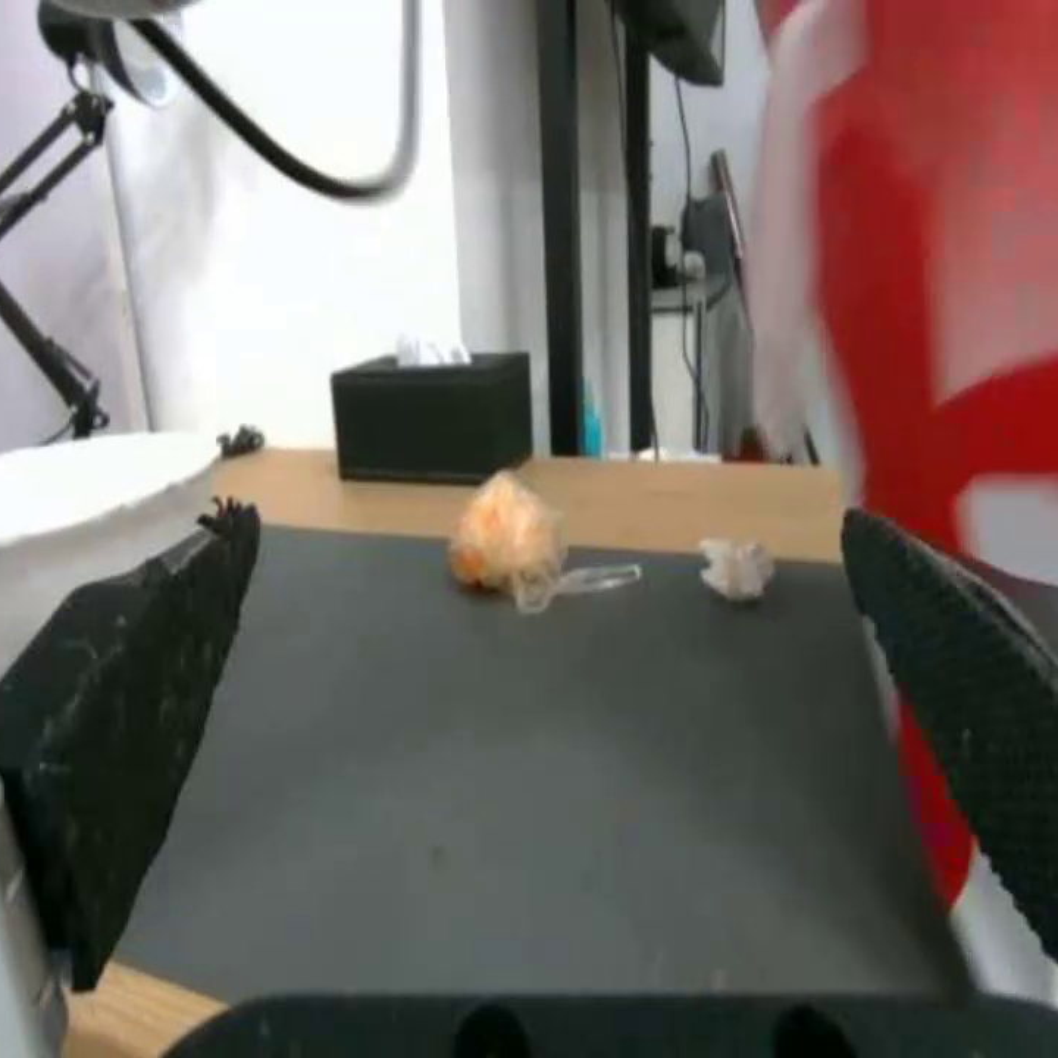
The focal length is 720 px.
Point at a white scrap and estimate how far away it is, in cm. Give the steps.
Position in the image: (735, 569)
Edge pixels: (704, 567), (771, 575)
Apparent size = √((771 - 704)² + (575 - 567)²) = 67 px
Physical size ≈ 4.6 cm
Distance from the camera = focal length × physical size / apparent size = 720 × 4.6 / 67 = 49.4 cm
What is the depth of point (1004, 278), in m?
0.190
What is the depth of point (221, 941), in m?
0.274
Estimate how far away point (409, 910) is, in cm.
28.0
